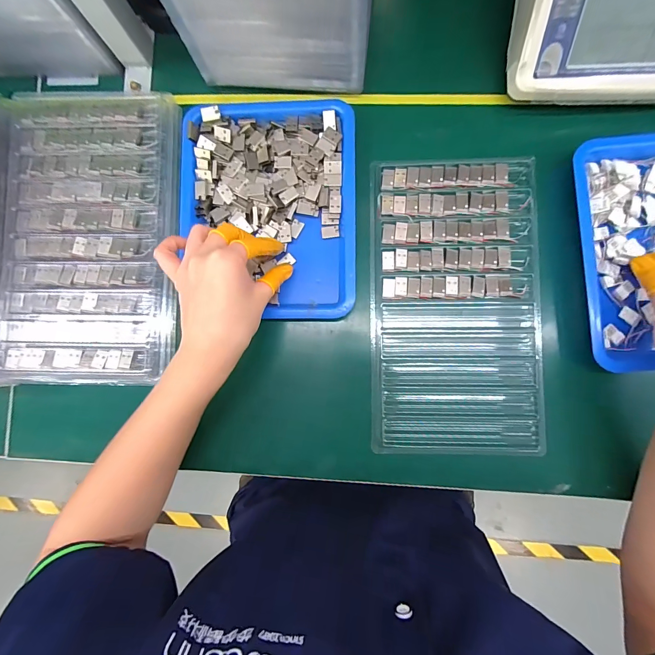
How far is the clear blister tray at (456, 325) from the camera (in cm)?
32.8
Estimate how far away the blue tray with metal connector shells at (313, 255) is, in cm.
33.1
